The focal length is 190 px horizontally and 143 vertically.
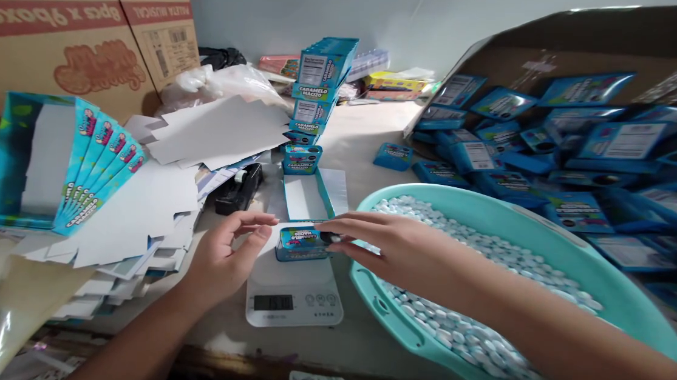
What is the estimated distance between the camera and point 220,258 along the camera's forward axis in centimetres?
16.2

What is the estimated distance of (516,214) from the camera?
41.0cm

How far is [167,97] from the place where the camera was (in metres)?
0.38

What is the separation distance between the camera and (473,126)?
0.72 m

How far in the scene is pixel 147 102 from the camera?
33.6cm

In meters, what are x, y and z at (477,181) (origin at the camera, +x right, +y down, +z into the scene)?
(0.291, -0.028, 0.572)

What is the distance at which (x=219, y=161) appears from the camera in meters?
0.33

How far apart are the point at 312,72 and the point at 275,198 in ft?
1.07

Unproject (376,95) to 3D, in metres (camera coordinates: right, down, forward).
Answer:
(0.150, -0.529, 0.891)

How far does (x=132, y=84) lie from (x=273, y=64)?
61.2cm

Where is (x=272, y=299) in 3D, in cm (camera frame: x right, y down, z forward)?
(-9.0, 20.5, 26.8)

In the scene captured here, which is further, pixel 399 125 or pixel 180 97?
pixel 399 125

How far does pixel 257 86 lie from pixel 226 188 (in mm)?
422

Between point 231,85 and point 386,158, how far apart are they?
486 millimetres

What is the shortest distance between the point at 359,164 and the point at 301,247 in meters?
0.40

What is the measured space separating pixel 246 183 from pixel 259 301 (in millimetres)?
247

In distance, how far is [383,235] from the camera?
17.7 centimetres

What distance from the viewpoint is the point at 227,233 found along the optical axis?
174 mm

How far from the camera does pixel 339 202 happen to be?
0.46 meters
